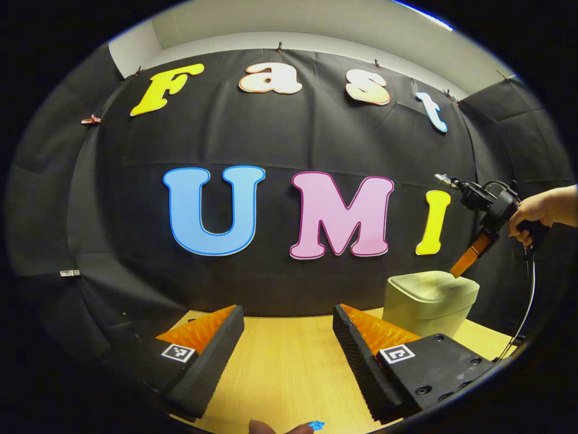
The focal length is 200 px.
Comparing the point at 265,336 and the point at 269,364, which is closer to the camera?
the point at 269,364

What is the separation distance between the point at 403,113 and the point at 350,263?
0.714 meters

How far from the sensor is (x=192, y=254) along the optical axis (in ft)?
1.693

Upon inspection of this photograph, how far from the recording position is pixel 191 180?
1.599 feet

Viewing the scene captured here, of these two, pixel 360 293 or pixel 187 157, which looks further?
pixel 360 293

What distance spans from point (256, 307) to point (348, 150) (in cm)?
67.0

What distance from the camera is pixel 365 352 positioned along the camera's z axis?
0.066 metres

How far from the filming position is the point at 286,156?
0.530 metres

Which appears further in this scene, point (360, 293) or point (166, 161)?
point (360, 293)

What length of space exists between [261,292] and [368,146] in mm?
662

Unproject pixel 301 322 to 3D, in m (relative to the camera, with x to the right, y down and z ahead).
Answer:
(0.047, 0.447, 0.617)

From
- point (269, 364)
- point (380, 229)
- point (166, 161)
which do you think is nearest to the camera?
point (269, 364)

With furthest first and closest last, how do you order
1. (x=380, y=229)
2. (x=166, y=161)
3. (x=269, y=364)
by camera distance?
1. (x=380, y=229)
2. (x=166, y=161)
3. (x=269, y=364)

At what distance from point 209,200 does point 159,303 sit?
476mm

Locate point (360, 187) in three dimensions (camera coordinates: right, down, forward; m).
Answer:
(0.225, -0.106, 0.572)

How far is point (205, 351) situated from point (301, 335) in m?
0.602

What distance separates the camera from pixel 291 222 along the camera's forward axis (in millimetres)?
553

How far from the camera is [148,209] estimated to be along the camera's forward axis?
0.470 metres

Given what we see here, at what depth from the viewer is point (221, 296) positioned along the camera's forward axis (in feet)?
1.848

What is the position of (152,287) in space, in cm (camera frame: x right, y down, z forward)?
(-47.0, 27.1, 49.7)

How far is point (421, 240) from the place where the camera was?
622mm

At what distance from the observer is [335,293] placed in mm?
616

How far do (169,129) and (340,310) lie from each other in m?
0.668
